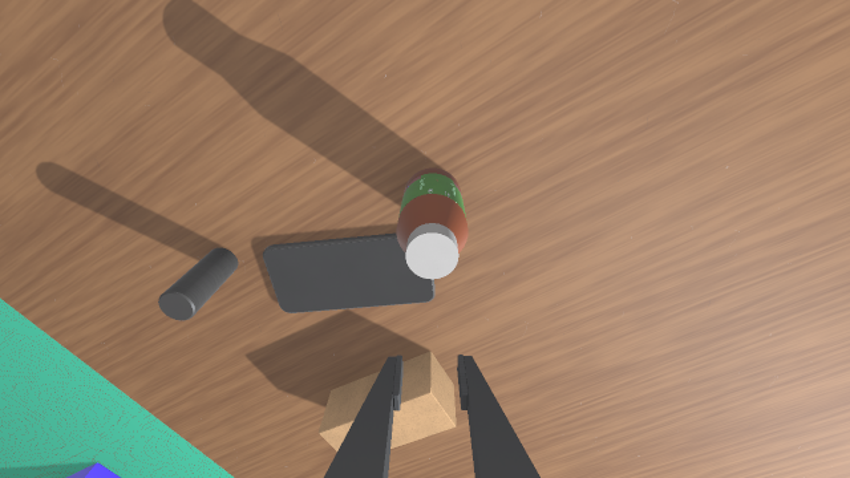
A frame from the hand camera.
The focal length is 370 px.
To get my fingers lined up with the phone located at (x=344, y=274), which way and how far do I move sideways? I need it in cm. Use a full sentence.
Centering the tool tip on the phone located at (x=344, y=274) calls for a sideways translation of 7.3 cm left.
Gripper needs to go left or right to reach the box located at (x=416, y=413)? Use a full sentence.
In this image, the box located at (x=416, y=413) sits on the gripper's left.
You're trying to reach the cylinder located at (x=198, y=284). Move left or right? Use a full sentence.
Relative to my fingers, the cylinder located at (x=198, y=284) is on my left.
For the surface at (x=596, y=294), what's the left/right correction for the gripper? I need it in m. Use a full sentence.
Taken left-right from the claw, the surface at (x=596, y=294) is located 0.154 m right.
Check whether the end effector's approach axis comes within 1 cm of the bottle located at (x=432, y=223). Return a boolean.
false
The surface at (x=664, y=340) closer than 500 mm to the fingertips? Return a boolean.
true
